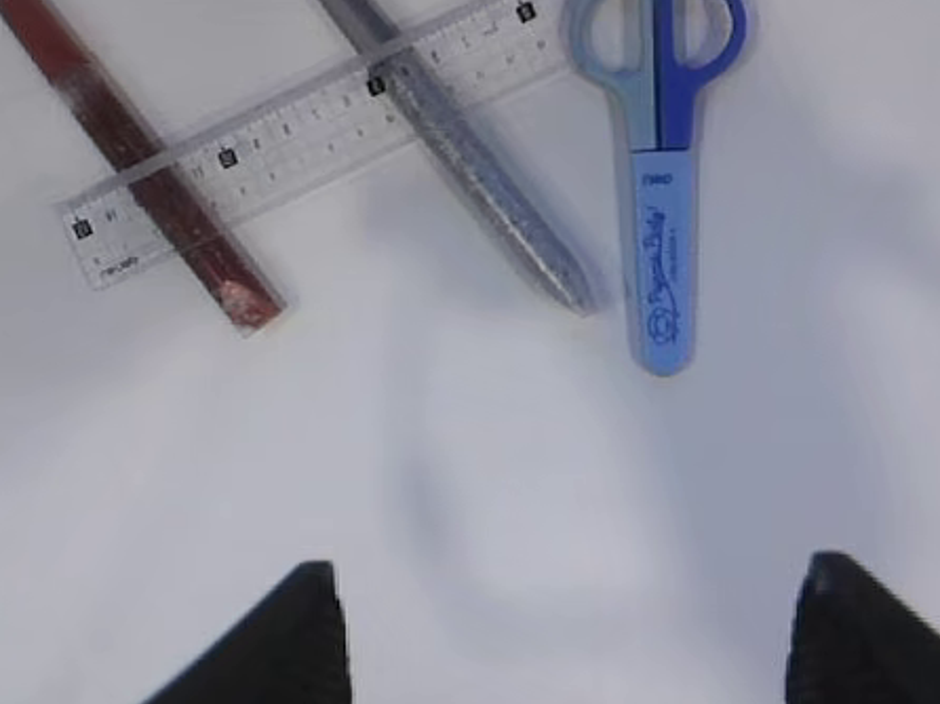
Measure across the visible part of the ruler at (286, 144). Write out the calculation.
True span ≈ 16.2 cm
Edges: (74, 250), (551, 12)
Span in the image = √((551 − 74)² + (250 − 12)²) = 533 px
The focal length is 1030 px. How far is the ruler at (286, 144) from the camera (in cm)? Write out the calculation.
Distance = focal length × true span ÷ span in the image = 1030 × 16.2 ÷ 533 = 31.3 cm
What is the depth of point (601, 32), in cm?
32.3
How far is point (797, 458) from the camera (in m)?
0.323
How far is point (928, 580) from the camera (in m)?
0.322
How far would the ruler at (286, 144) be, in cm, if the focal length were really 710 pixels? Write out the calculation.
Distance = focal length × true span ÷ span in the image = 710 × 16.2 ÷ 533 = 21.6 cm
